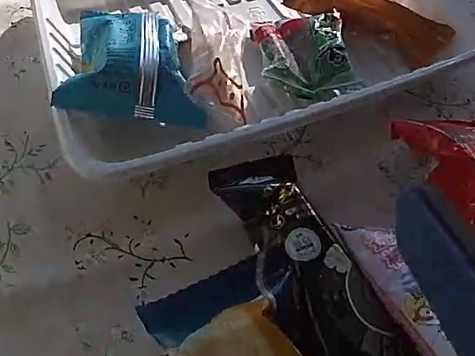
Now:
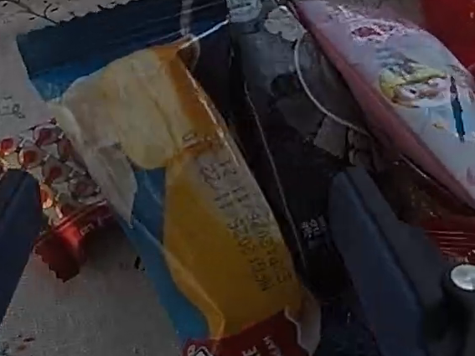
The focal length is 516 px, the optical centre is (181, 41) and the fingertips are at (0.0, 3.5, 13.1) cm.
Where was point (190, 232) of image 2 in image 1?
out of view
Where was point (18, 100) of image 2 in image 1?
[126, 328]
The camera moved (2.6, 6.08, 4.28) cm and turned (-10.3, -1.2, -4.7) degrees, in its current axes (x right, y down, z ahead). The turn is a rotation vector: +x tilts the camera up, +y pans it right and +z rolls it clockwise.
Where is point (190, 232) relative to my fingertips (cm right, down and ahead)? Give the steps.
Match in image 1: out of view, so can't triangulate
Depth by eye: about 9.4 cm
Right of the camera: about 0.2 cm
Down from the camera: about 3.7 cm
Offset = (right, down, depth) - fingertips = (0.2, 3.7, 9.4) - (0.0, 3.5, 13.1) = (0.2, 0.2, -3.7) cm
Between the fingers? maybe
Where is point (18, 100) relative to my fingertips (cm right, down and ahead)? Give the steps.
Match in image 1: (126, 328)
Lens distortion: too large to triangulate
Depth by eye: about 16.2 cm
Right of the camera: about -5.3 cm
Down from the camera: about 1.9 cm
Offset = (right, down, depth) - fingertips = (-5.3, 1.9, 16.2) - (0.0, 3.5, 13.1) = (-5.3, -1.6, 3.1) cm
Between the fingers? no
